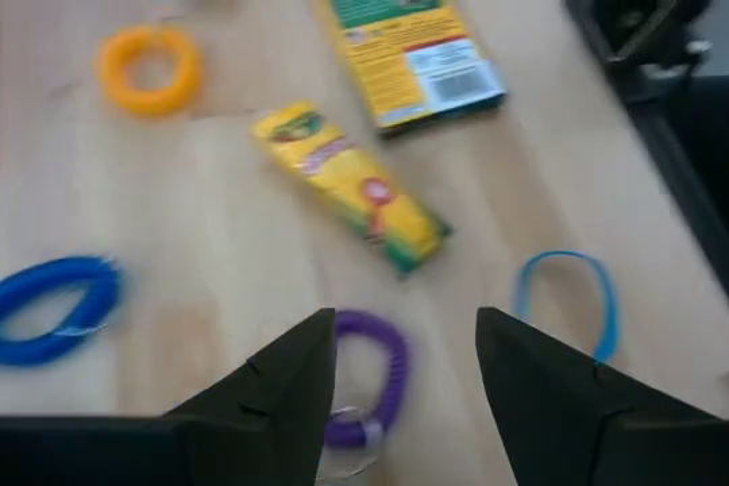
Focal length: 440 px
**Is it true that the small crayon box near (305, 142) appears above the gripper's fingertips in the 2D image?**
yes

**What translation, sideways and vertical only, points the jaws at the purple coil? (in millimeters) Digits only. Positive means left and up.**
[15, -37]

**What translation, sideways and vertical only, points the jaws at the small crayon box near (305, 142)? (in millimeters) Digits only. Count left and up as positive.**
[39, 33]

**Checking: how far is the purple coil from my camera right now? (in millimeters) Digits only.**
183

